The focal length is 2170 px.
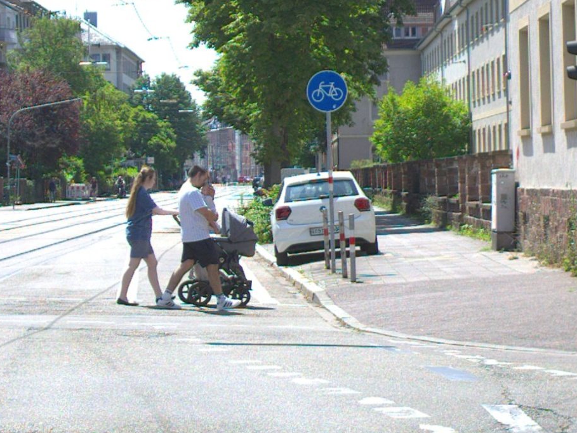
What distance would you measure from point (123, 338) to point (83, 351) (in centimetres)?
157

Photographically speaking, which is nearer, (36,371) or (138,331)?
(36,371)

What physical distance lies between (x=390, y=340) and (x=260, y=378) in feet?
15.4

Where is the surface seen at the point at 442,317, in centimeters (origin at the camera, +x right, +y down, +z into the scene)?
(164, 107, 2314)

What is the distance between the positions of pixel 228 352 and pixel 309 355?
3.14 feet

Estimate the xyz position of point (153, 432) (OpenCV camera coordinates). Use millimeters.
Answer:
(-777, 1239, 12535)

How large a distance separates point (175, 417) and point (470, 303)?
11354 mm

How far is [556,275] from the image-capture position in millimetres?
27303

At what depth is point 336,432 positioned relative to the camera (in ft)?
42.3

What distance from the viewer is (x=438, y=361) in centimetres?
1778

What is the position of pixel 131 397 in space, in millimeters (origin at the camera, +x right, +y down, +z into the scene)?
(-1053, 1203, 14534)

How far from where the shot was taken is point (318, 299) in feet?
89.7

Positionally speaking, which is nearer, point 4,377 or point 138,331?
point 4,377

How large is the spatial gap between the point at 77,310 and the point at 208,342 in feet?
14.8

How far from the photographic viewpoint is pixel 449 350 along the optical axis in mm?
19369

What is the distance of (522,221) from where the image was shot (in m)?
34.6

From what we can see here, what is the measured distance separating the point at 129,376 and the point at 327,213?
771 inches

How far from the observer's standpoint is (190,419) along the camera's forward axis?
43.7 ft

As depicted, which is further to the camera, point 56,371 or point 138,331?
point 138,331

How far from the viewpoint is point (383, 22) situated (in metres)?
59.2

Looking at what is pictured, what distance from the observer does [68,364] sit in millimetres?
17289
